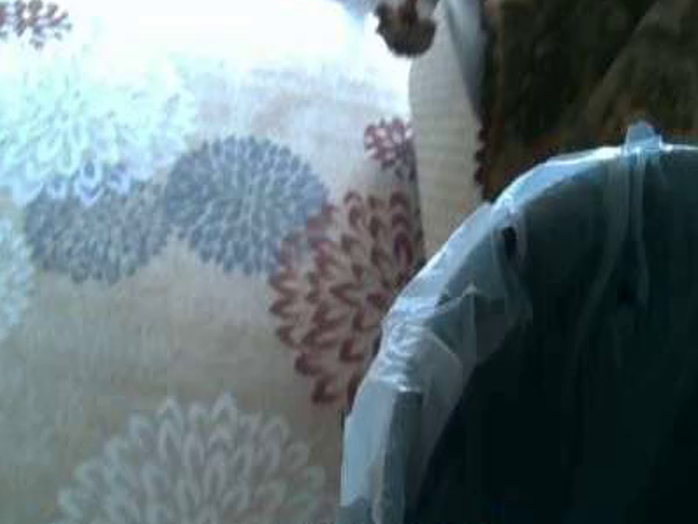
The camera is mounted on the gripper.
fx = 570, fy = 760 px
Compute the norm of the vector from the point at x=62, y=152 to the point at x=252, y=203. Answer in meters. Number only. 0.309
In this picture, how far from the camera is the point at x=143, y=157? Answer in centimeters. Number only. 94.4
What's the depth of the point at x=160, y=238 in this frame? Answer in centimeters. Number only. 91.9
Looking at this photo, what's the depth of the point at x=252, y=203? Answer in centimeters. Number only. 94.5
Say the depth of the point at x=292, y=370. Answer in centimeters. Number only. 81.0
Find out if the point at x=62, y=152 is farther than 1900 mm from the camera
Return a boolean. false
